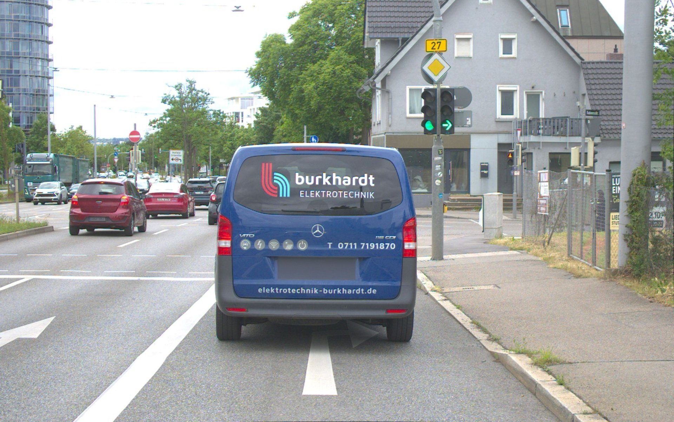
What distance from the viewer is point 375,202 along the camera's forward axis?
10.3 meters

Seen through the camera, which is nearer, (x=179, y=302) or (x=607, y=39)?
(x=179, y=302)

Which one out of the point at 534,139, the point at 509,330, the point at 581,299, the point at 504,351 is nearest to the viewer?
the point at 504,351

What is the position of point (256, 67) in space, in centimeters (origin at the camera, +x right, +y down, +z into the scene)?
(-506, -891, 7750)

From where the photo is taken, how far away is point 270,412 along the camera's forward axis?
8006 mm

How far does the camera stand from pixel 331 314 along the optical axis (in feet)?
33.6

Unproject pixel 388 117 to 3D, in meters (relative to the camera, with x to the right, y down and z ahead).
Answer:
(2.87, -4.77, 64.95)

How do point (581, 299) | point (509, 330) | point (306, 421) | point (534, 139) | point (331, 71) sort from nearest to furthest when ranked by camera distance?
point (306, 421) → point (509, 330) → point (581, 299) → point (534, 139) → point (331, 71)

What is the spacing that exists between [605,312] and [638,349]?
3.00 meters

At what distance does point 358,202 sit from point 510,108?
4882 centimetres

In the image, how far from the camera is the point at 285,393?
8.77 metres

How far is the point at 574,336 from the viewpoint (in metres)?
11.5

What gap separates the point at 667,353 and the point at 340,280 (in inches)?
110

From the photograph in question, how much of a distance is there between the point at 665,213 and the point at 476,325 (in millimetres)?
5150

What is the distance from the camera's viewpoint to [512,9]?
57830 millimetres

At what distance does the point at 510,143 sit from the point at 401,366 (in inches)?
1930

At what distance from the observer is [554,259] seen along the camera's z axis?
833 inches

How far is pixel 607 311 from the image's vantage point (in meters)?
13.5

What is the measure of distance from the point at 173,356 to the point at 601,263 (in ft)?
34.2

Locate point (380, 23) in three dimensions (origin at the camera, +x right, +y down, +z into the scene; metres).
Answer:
(2.42, -9.80, 64.70)

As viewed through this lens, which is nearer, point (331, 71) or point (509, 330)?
point (509, 330)

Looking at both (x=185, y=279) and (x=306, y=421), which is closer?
(x=306, y=421)

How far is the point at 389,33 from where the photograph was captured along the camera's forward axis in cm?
6066
